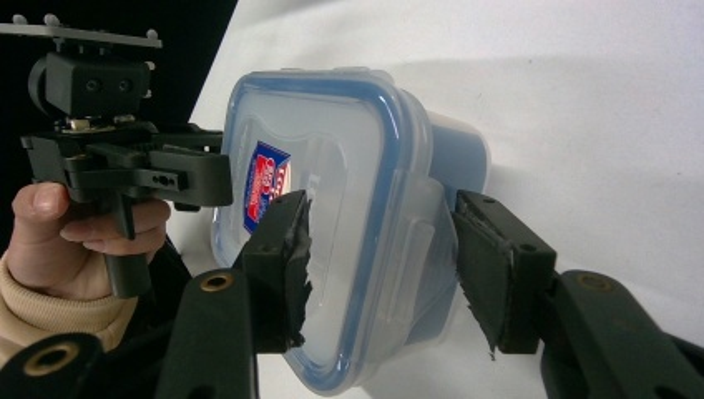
**Question:** Need the closer of the point at (538,265) and the point at (610,137) to the camera.
**Answer:** the point at (538,265)

**Question:** how much further is the point at (273,177) than the point at (490,278) from the cam
Answer in mm.
**Answer:** 44 mm

**Question:** Which is nearer to the camera, would you say: the container located at (331,192) or the point at (550,187)?
**Answer:** the container located at (331,192)

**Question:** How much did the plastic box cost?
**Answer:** I can't tell from the photo.

**Question:** What's the range from the camera to the point at (354,321) (mm)?
**Answer:** 81 mm

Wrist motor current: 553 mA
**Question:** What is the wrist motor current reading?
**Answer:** 553 mA

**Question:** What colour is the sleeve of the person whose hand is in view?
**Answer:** The sleeve is a pale cream or beige colour.

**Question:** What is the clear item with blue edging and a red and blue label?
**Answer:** It is a plastic food storage container with a lid.

